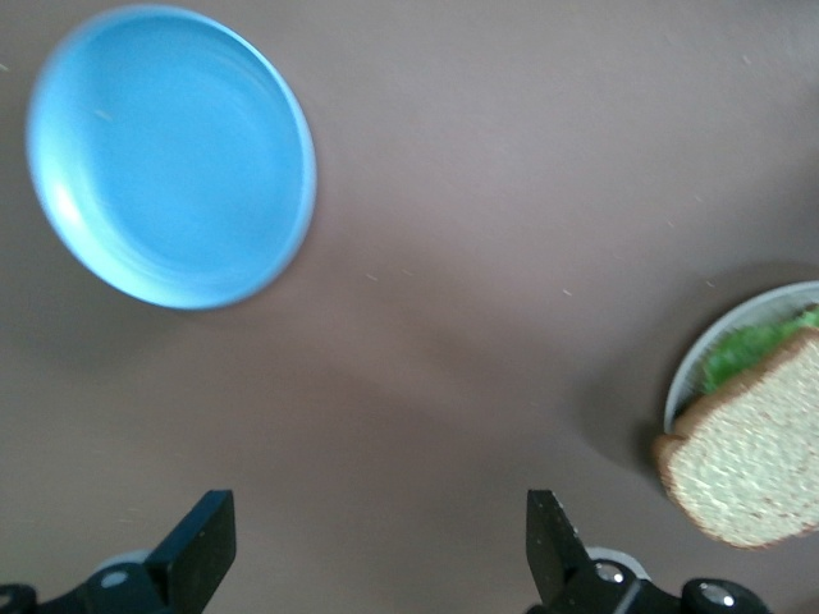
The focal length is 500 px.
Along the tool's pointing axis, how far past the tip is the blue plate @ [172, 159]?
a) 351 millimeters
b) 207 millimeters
b)
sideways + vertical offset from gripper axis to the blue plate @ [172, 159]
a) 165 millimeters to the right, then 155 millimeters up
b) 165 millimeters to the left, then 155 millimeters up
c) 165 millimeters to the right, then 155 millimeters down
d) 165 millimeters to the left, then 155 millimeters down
b)
